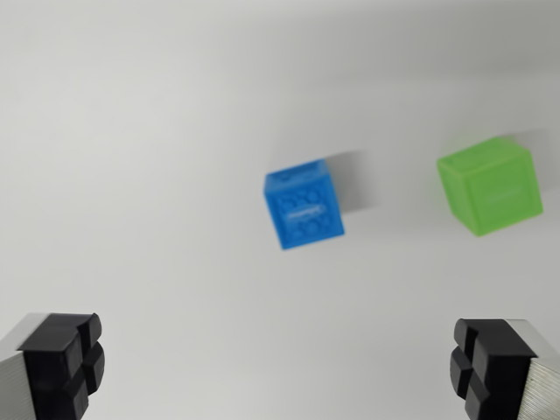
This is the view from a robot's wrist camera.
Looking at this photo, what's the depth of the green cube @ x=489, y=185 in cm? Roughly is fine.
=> approx. 34 cm
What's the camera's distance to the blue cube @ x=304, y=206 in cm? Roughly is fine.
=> approx. 35 cm
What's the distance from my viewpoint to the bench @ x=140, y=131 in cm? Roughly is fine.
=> approx. 38 cm
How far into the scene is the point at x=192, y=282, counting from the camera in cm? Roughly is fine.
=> approx. 43 cm
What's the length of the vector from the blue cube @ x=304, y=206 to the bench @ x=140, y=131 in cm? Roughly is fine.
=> approx. 16 cm
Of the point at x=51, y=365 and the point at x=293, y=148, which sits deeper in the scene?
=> the point at x=293, y=148
